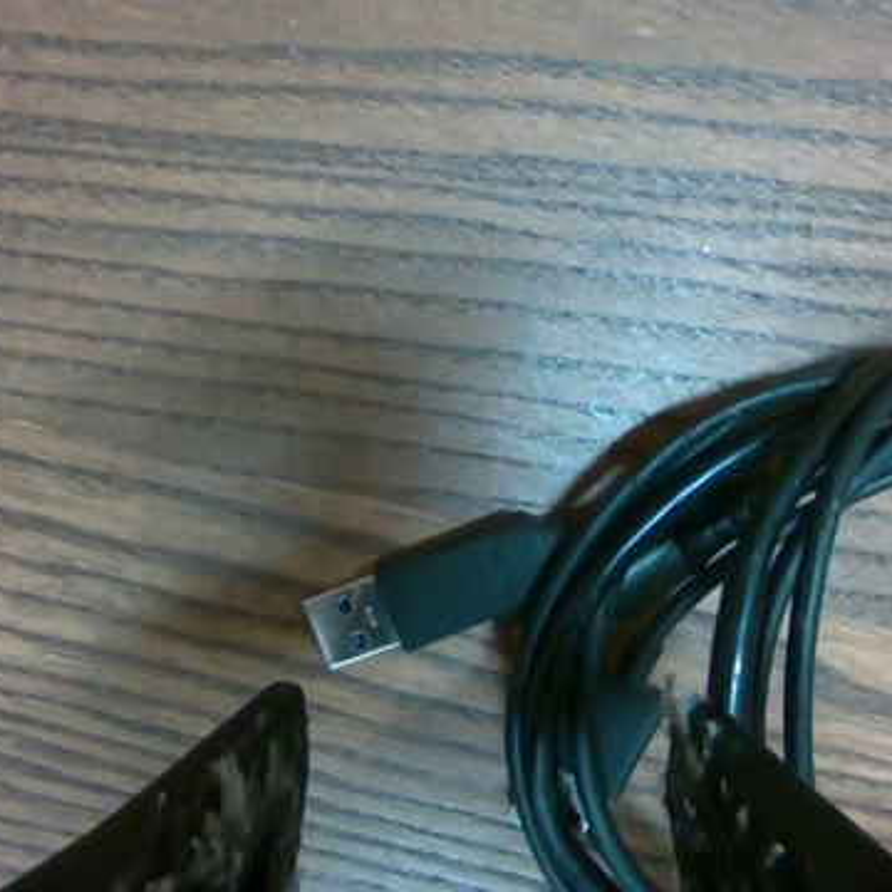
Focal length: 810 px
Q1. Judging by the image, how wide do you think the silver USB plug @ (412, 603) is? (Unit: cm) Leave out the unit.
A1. 1.5

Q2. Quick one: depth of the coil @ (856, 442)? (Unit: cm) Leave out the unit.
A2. 11.5

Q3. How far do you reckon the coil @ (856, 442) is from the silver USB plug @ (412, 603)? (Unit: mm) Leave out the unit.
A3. 69

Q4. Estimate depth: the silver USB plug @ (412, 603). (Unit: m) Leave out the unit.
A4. 0.123

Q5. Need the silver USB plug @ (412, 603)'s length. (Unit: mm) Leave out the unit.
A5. 41

